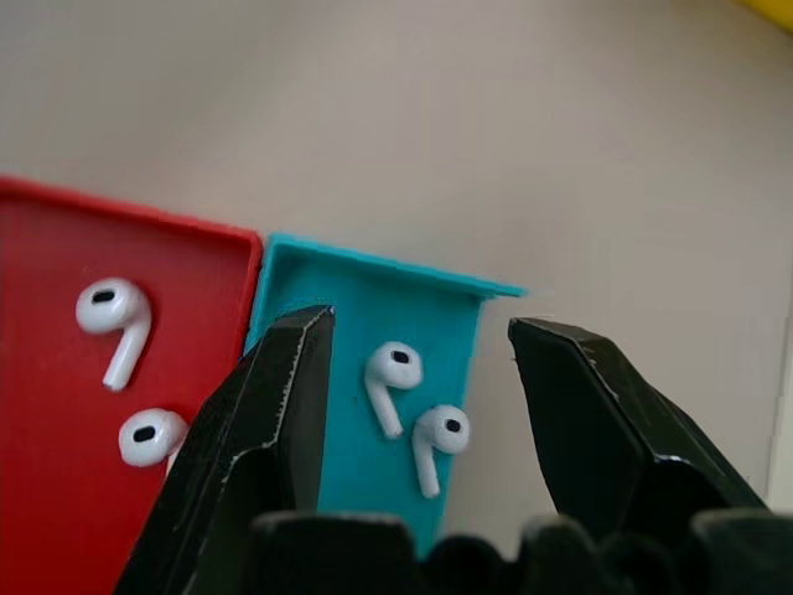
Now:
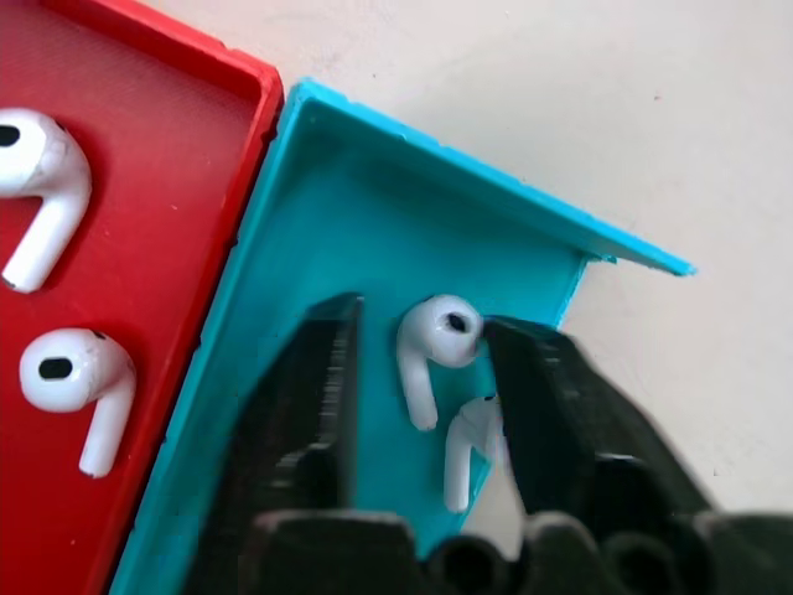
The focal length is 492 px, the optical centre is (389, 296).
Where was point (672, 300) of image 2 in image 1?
hidden
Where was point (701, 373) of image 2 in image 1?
hidden
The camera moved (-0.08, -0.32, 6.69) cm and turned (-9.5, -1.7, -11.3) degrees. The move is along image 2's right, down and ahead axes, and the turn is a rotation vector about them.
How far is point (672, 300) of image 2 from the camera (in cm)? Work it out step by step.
Match in image 1: hidden, so can't triangulate
Estimated depth ≈ 13.8 cm
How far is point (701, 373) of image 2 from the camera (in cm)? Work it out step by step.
Match in image 1: hidden, so can't triangulate
Estimated depth ≈ 14.5 cm
